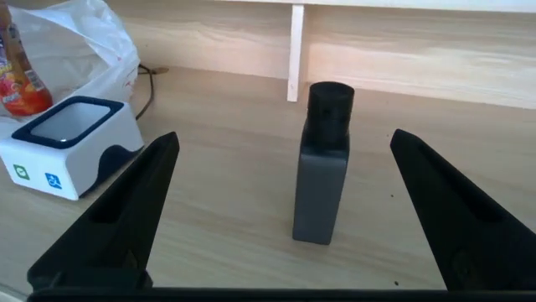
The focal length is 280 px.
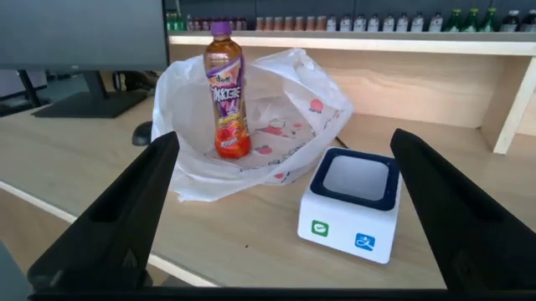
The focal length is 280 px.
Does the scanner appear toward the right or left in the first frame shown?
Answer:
left
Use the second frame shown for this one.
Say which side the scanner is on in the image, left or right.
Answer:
right
